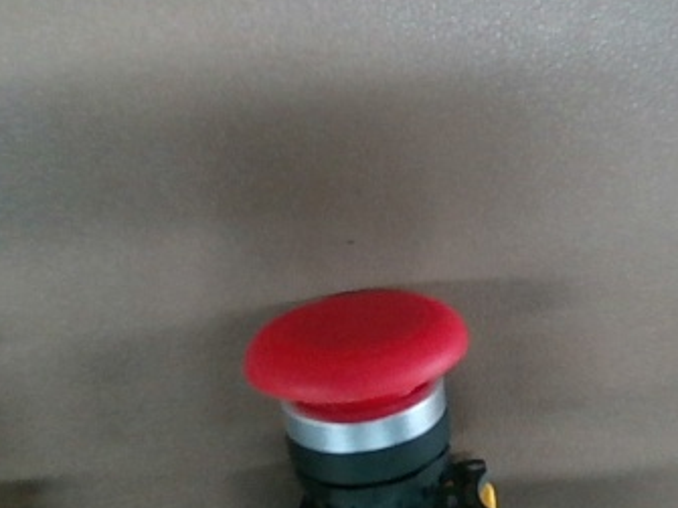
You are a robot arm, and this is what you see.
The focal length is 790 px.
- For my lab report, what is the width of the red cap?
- Approximately 3.6 cm
